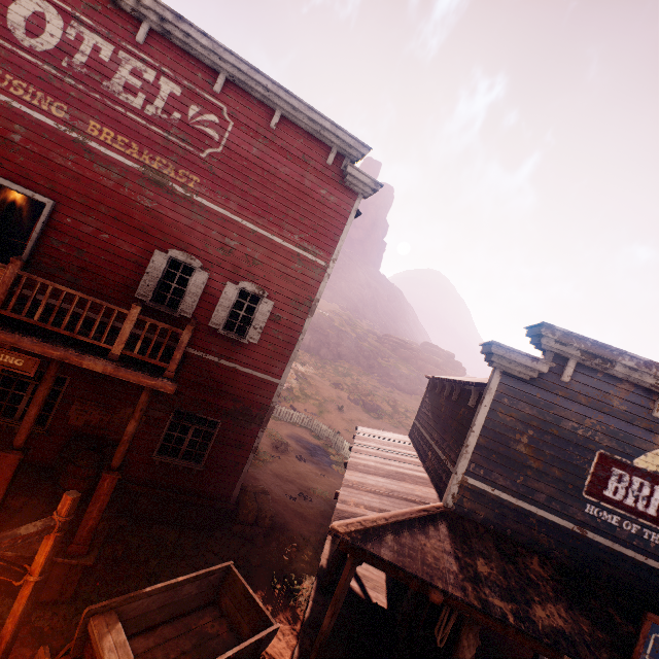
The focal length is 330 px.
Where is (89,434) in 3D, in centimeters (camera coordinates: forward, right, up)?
(874, -638, -277)

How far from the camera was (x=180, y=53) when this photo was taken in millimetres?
8711

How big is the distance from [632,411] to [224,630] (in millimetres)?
9437

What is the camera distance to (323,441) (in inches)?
968

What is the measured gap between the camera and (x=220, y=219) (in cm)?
940

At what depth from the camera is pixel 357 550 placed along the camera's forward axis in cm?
567

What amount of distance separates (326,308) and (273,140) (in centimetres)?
5041

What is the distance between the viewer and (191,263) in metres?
9.17

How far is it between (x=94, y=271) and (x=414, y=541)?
9.63m

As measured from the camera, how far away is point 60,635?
5.90 meters

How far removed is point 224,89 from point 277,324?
22.1ft

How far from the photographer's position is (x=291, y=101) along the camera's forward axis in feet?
31.1

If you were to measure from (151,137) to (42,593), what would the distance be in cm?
1037

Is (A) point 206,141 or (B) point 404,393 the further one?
(B) point 404,393

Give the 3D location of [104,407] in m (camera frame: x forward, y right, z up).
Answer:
(8.81, -6.02, -2.08)

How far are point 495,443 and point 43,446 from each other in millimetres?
11126

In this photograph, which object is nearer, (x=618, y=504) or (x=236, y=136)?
(x=618, y=504)

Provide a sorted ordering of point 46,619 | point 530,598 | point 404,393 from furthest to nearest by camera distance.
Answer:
1. point 404,393
2. point 46,619
3. point 530,598

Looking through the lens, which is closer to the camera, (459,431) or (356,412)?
(459,431)

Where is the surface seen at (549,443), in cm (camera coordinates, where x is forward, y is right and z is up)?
(733, 489, -253)

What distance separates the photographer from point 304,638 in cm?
661

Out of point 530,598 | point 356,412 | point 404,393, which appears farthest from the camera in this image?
point 404,393

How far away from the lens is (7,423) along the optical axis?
8055 millimetres
